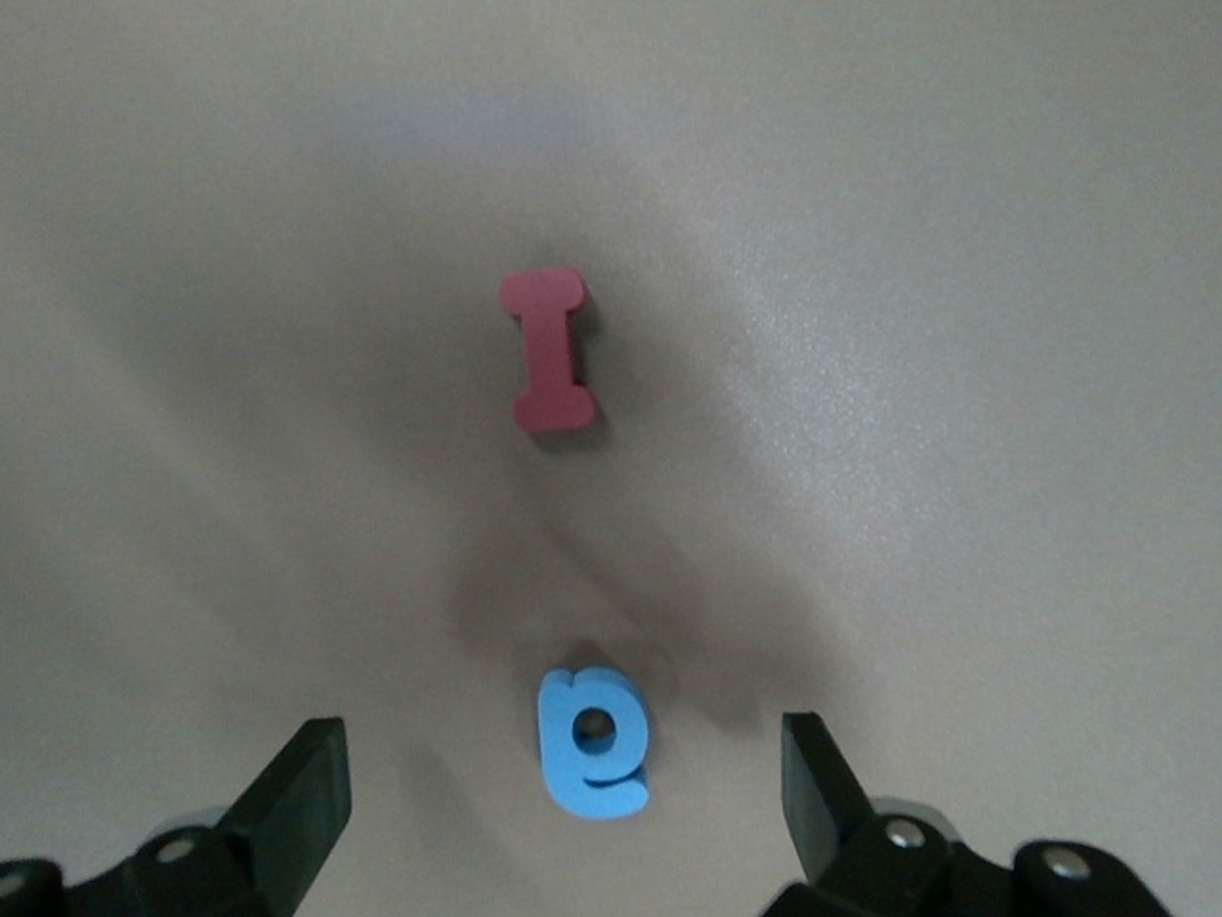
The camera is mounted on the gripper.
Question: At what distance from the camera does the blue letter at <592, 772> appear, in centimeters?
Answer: About 16.0 cm.

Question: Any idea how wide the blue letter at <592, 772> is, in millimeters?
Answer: About 23 mm.

